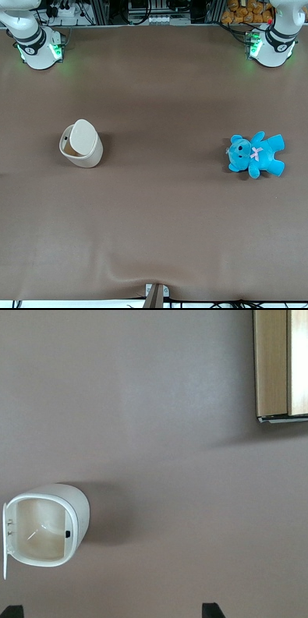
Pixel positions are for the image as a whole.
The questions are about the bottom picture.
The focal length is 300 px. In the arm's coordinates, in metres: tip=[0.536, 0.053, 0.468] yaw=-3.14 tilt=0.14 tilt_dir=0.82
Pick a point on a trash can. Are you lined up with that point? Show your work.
Trash can: pixel (78, 514)
Spot straight below the gripper: (153, 470)
Error right in the image ≈ -0.128 m
Error up in the image ≈ -0.062 m
Image right, in the arm's axes = (cos(yaw), sin(yaw)) = (cos(-3.14), sin(-3.14)) = (-1.000, -0.002)
Image up, in the arm's axes = (-sin(yaw), cos(yaw)) = (0.002, -1.000)
Move = error right · image right + error up · image up = -0.128 · (-1.000, -0.002) + (-0.062) · (0.002, -1.000) = (0.128, 0.062) m
Target = tip + move = (0.536, 0.053) + (0.128, 0.062) = (0.664, 0.115) m
Distance to move = √(0.128² + 0.062²) = 0.142 m
Lined up (within 0.02 m)? 0.142 ≥ 0.02, so no
